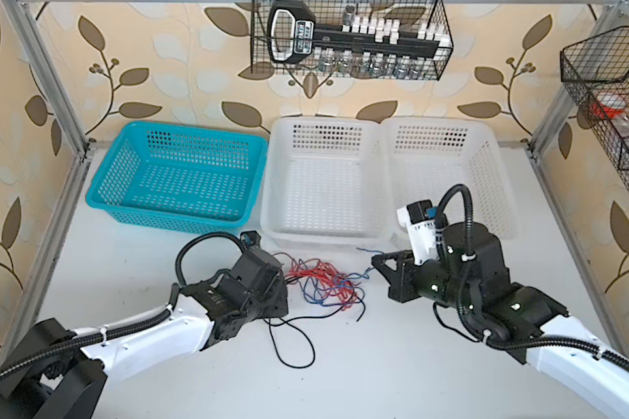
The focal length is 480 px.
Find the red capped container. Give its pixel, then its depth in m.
(610, 105), 0.817 m
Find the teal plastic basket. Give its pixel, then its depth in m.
(197, 179), 1.158 m
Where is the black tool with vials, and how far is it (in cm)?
(355, 44), 85.8 cm
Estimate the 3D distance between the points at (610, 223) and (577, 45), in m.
0.395
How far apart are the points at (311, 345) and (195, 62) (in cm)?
64.7
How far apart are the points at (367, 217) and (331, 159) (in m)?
0.191
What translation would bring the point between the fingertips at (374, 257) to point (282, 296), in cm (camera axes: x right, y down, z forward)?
-15.3, 6.3, -0.9
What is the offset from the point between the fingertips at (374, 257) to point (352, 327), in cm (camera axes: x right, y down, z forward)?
-1.9, 14.7, 11.0
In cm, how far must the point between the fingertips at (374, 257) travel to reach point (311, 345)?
22.4
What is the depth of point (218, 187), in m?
1.137
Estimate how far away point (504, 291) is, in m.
0.612
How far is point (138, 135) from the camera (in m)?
1.136
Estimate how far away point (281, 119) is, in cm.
117.9
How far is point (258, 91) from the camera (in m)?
1.137
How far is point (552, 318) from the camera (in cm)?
55.2
